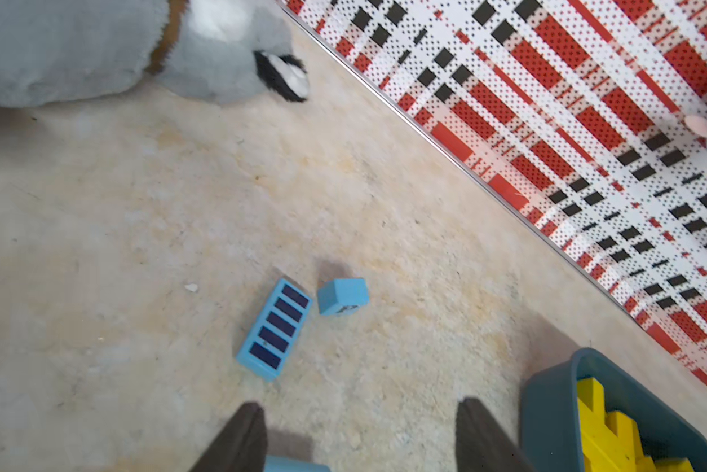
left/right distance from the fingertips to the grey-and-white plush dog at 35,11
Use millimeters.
158 millimeters left

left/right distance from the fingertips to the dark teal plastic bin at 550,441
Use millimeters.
154 millimeters right

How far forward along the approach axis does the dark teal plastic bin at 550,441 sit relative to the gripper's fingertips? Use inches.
5.1 inches

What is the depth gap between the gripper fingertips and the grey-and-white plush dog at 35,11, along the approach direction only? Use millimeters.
143 millimeters

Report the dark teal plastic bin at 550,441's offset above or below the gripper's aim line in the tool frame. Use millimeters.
210 millimeters down

